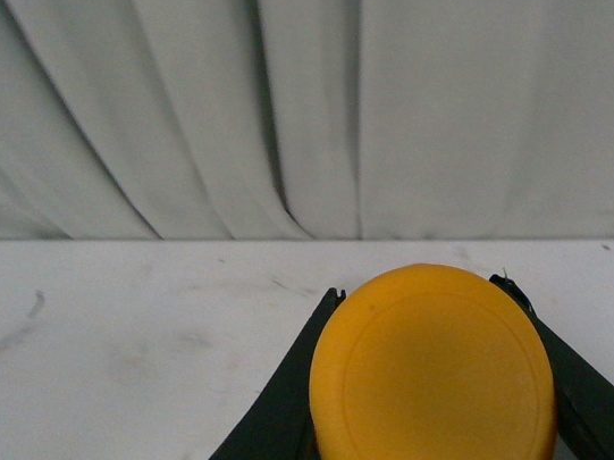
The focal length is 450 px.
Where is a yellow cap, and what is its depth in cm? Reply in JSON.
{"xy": [430, 369], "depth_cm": 6.7}
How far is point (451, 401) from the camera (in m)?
0.065
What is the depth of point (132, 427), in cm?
34.6
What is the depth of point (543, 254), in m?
0.448
